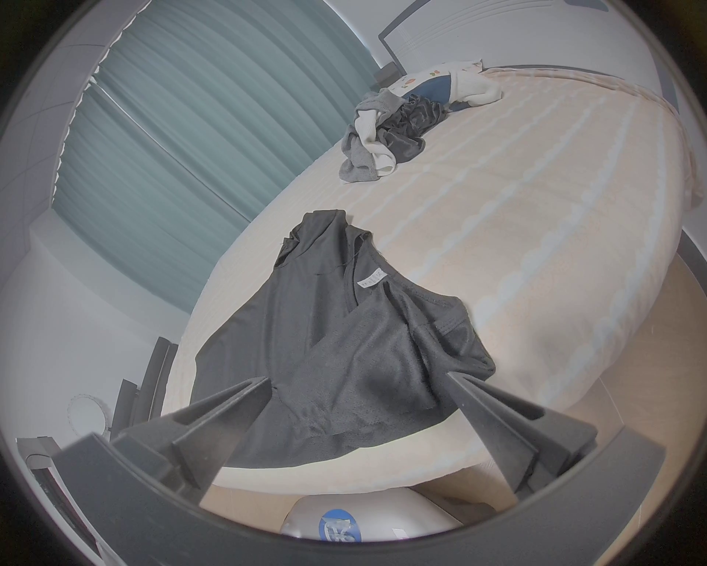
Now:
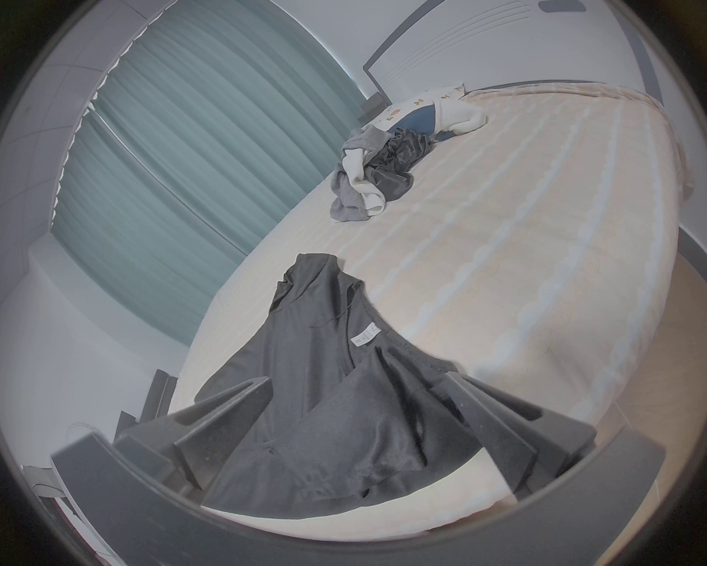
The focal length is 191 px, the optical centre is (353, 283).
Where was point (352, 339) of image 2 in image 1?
[359, 283]
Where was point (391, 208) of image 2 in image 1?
[401, 169]
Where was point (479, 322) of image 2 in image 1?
[484, 265]
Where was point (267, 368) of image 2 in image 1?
[270, 319]
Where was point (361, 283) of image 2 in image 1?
[369, 234]
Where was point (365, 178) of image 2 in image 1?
[376, 139]
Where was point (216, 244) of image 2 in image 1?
[220, 210]
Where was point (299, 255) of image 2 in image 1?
[307, 214]
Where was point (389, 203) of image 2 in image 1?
[399, 165]
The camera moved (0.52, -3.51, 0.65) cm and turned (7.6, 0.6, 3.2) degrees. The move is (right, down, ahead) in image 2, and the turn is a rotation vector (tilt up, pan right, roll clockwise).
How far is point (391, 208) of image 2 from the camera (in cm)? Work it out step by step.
In image 1: (401, 169)
Lens distortion: too large to triangulate
Depth ~ 35.6 cm
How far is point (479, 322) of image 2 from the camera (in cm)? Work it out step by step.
In image 1: (484, 265)
Lens distortion: too large to triangulate
Depth ~ 14.2 cm
